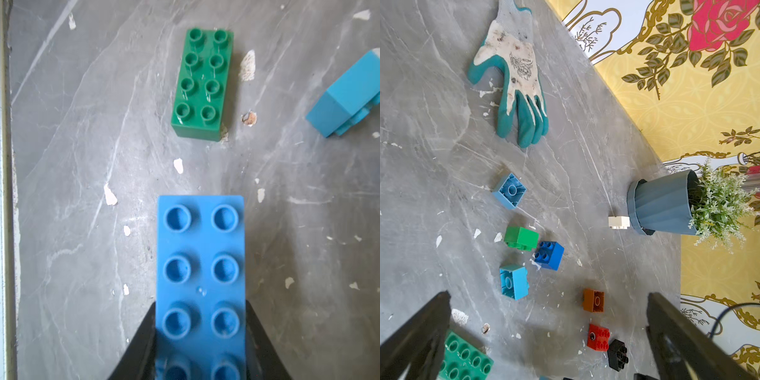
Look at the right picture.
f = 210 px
**Question:** Would the gripper still be short of the red brick near (598,336) after advancing 9.2cm in the direction it points? Answer yes or no.
**Answer:** Yes.

**Question:** Say whether the arm needs to shift left or right to align with the white brick near (619,222).
**Answer:** Right.

**Question:** What is the depth value of the orange-brown brick near (593,300)?
**Answer:** 35.4cm.

